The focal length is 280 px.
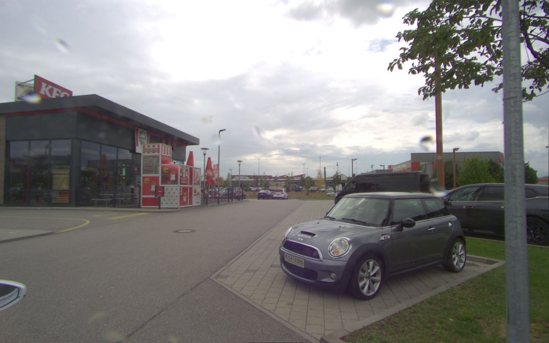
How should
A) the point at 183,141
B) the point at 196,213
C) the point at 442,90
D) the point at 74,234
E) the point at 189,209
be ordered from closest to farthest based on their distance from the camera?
the point at 442,90
the point at 74,234
the point at 196,213
the point at 189,209
the point at 183,141

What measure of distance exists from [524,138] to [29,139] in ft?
77.5

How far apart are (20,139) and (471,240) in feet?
80.6

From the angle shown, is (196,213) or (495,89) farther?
(196,213)

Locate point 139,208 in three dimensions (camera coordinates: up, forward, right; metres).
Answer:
(-1.77, 16.30, -7.88)

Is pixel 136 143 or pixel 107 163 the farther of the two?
pixel 107 163

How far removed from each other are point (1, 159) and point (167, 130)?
1079cm

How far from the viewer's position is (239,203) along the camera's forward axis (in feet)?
85.6

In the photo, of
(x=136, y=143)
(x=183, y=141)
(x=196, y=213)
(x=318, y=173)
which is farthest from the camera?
(x=318, y=173)

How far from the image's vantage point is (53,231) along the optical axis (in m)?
8.46

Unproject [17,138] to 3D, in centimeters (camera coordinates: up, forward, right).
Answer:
(236, 1796, -1648)

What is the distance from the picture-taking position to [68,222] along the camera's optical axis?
1084 cm

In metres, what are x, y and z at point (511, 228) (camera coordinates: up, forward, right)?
(-1.42, 7.95, 6.70)

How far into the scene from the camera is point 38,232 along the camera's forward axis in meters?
8.06

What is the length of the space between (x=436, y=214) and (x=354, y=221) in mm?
2024

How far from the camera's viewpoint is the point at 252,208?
20.3m

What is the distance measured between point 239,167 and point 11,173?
1772 cm

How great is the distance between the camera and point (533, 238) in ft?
25.1

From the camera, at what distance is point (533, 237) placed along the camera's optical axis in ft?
25.2

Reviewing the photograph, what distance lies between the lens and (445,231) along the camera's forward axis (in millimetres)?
4901

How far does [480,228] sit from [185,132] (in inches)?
994

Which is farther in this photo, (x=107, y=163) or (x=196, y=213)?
(x=107, y=163)

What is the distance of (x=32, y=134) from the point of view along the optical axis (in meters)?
17.8
